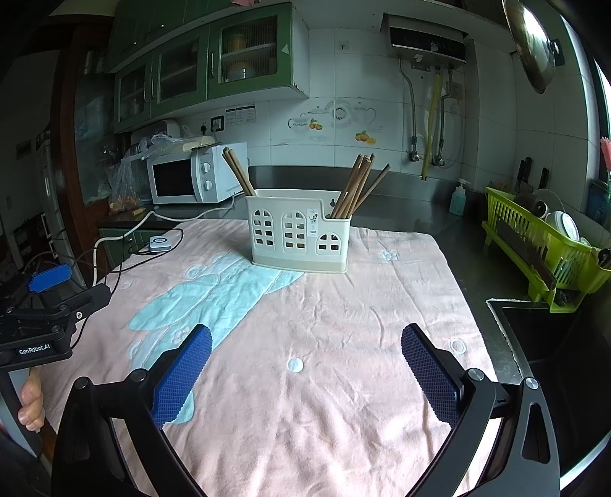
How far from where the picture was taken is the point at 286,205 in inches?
15.70

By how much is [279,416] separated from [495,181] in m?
1.193

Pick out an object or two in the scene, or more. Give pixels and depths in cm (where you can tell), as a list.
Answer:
- dark sink [554,337]
- cream utensil holder [298,233]: 42.3 cm
- pink towel [344,325]: 32.7 cm
- green dish rack [542,245]

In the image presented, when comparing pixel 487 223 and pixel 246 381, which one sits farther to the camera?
pixel 487 223

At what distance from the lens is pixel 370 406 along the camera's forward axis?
21.4 cm

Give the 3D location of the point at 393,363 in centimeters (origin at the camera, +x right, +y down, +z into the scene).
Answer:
(11.2, 13.0, 26.3)

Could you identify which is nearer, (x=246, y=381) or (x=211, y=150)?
(x=246, y=381)

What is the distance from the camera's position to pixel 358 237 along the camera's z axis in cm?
59.1

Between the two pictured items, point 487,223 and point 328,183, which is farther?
point 328,183

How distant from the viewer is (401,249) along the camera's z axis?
533 mm

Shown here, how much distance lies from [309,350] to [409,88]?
1161mm

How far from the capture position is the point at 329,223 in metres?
0.406

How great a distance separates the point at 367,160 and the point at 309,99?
93.3cm

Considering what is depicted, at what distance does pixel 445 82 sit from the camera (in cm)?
72.2

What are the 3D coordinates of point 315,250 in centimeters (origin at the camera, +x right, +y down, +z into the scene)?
(1.9, -1.7, 43.4)

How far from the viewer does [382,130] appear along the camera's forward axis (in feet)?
3.145

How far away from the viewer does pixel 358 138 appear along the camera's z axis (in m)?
1.005

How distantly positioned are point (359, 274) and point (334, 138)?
2.806ft
